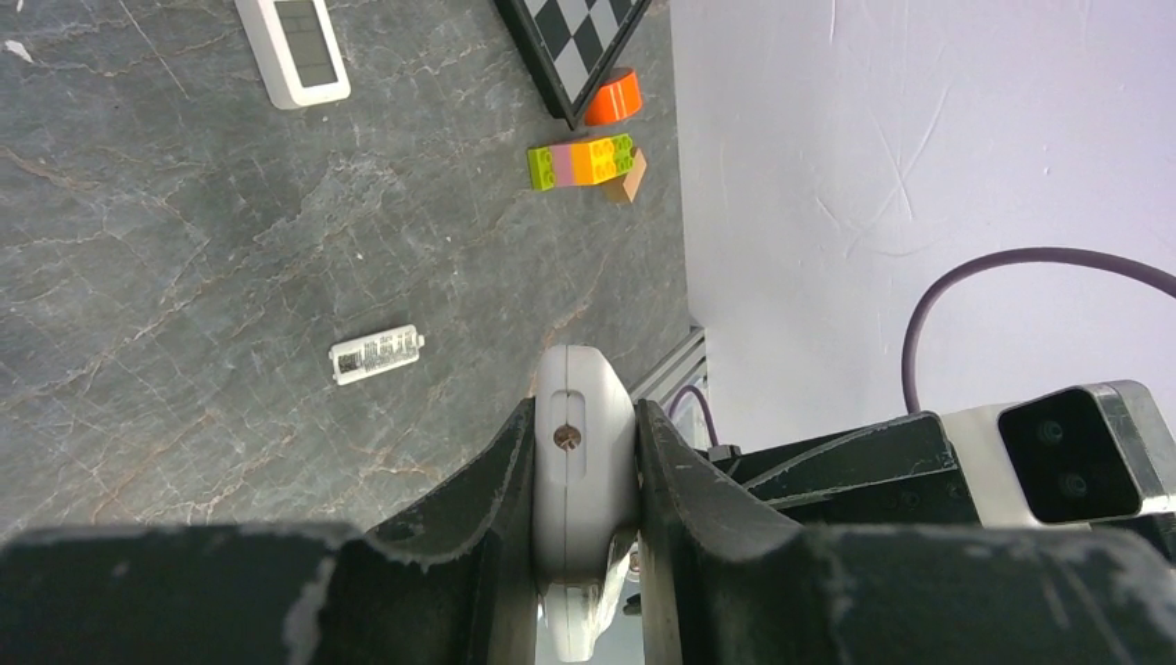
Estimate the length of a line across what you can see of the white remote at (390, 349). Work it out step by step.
Real size ≈ 5.9 cm
Opposite edges: (332, 366), (423, 341)
Size in pixels = √((423 - 332)² + (366 - 341)²) = 94 px
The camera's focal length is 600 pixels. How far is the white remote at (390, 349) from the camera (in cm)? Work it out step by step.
Depth = focal length · real size / size in pixels = 600 · 5.9 / 94 = 37.7 cm
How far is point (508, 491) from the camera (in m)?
0.087
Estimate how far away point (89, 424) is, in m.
0.243
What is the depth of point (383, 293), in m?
0.362
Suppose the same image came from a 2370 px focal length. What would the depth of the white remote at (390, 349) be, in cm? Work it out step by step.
Depth = focal length · real size / size in pixels = 2370 · 5.9 / 94 = 148.8 cm
